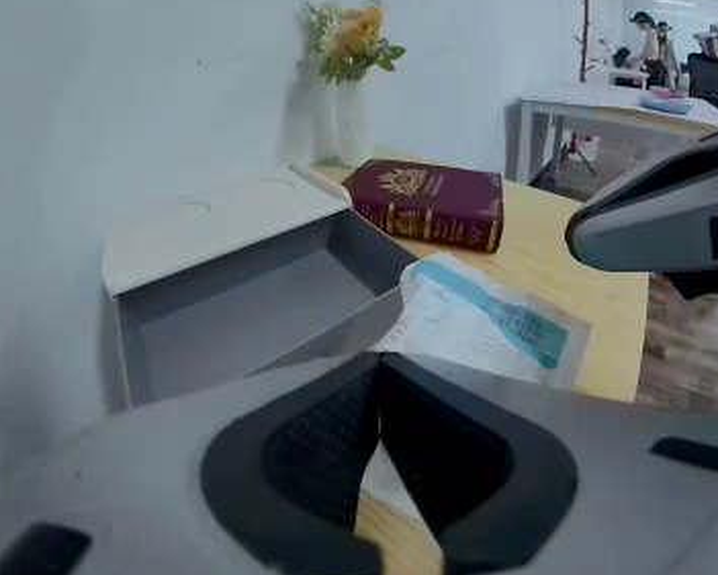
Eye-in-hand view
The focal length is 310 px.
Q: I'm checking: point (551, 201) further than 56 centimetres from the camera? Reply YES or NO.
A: NO
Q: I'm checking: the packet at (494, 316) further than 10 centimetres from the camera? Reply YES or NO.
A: YES
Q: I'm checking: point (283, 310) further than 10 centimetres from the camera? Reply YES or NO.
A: YES
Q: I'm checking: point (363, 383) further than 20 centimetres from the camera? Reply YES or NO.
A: NO
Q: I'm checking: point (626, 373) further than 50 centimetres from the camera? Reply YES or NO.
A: NO
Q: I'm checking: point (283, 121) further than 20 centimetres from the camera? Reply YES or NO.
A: YES
